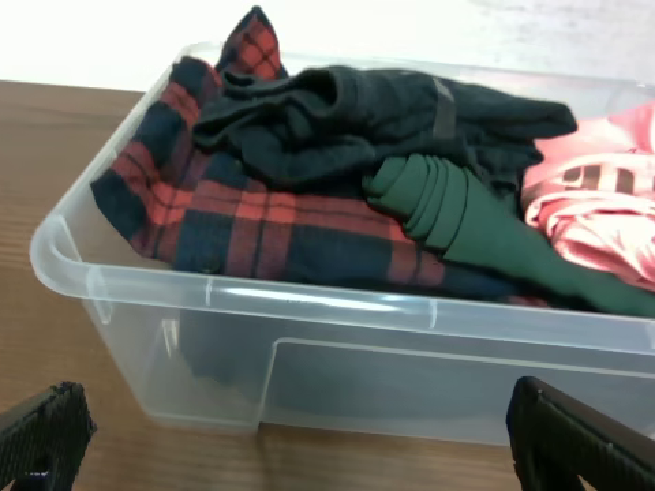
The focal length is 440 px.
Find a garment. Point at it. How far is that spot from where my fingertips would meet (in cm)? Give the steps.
Where the fingertips would meet: pixel (284, 403), depth ≈ 9.5 cm
Garment: pixel (314, 124), depth ≈ 21.2 cm
Forward = object depth - fingertip depth = 21.2 - 9.5 = 11.7 cm
Right of the fingertips ≈ 1.3 cm
Down from the fingertips ≈ -9.2 cm
Straight-line distance = √(forward² + right² + down²) = √(11.7² + 1.3² + (-9.2)²) = 14.9 cm
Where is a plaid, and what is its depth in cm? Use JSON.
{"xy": [201, 218], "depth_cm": 21.4}
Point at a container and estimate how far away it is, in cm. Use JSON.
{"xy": [244, 352], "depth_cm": 19.7}
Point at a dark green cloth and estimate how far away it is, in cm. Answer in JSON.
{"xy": [426, 191], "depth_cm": 22.1}
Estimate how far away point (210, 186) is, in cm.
23.2
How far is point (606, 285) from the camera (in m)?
0.215
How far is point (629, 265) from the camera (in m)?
0.207
